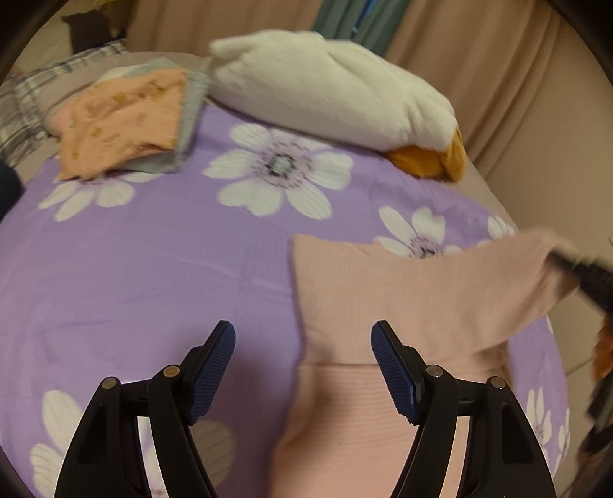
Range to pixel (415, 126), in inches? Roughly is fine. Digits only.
13
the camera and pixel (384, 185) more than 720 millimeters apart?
Nope.
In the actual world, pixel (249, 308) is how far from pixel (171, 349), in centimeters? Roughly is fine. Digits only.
9
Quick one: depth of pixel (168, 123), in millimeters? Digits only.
278
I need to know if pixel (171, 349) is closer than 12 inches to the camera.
Yep.
